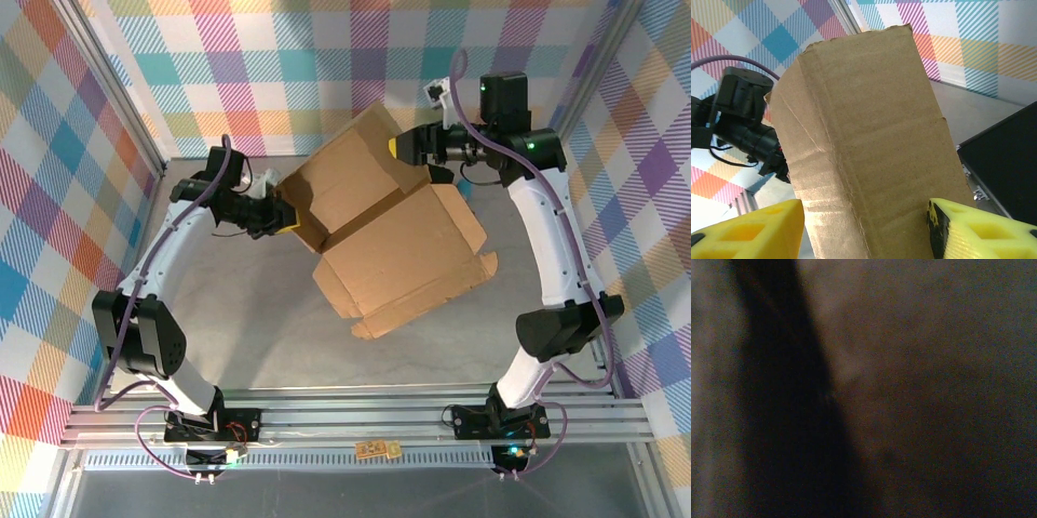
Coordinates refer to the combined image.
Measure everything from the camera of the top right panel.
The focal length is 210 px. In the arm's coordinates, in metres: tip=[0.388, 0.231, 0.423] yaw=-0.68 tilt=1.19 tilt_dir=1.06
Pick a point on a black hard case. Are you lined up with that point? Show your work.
Black hard case: at (1006, 156)
Where the gripper would land, going straight down: (864, 210)
Gap right in the image ≈ 0.149 m
Gap up in the image ≈ 0.185 m
Image right, in the arm's axes = (cos(yaw), sin(yaw)) = (cos(-0.68), sin(-0.68)) = (0.778, -0.629)
Image up, in the arm's axes = (-sin(yaw), cos(yaw)) = (0.629, 0.778)
Move = gap right · image right + gap up · image up = 0.149 · (0.778, -0.629) + 0.185 · (0.629, 0.778) = (0.232, 0.050) m
New position = tip + move = (0.388, 0.231) + (0.232, 0.050) = (0.620, 0.281) m
Length of the move = √(0.232² + 0.050²) = 0.237 m
Lined up (within 0.02 m)? 0.237 ≥ 0.02, so no
